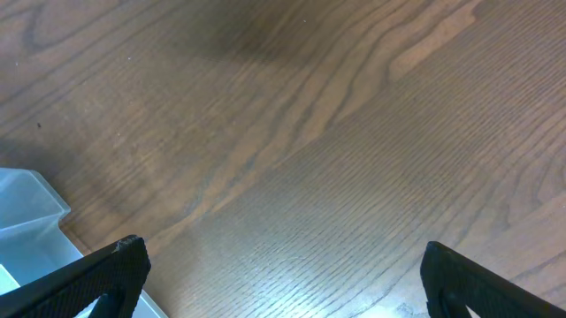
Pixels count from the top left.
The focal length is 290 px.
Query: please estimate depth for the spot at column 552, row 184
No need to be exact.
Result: 0.27 m.
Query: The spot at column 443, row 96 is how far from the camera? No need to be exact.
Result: 0.28 m.
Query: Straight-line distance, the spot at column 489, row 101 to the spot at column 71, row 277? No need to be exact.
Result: 0.34 m.
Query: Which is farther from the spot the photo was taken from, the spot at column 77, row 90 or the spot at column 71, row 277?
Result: The spot at column 77, row 90.
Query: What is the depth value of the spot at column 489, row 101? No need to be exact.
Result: 0.28 m.
